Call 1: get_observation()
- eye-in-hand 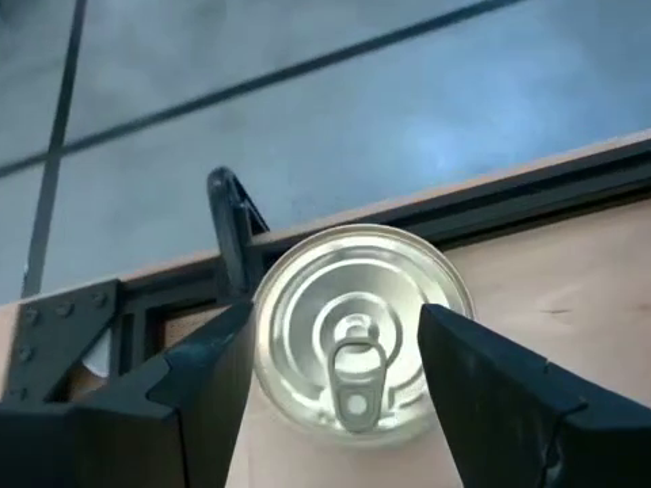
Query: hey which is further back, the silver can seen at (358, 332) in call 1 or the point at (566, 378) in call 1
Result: the silver can seen at (358, 332) in call 1
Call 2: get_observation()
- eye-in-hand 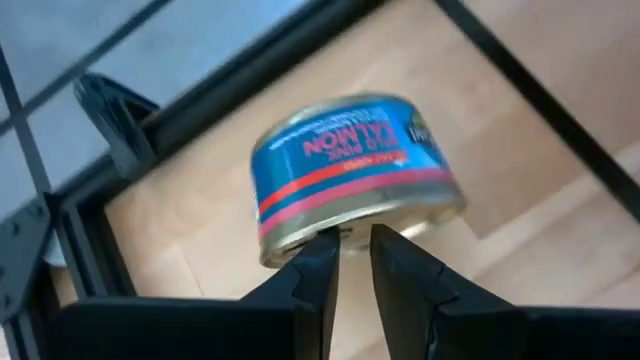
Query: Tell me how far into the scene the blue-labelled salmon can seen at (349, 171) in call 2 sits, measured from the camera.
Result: approximately 10.0 cm
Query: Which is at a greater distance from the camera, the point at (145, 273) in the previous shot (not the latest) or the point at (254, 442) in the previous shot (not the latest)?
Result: the point at (145, 273) in the previous shot (not the latest)
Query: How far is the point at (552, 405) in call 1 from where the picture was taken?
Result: approximately 6.3 cm
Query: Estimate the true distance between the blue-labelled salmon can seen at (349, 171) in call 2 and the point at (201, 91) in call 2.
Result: approximately 14.5 cm
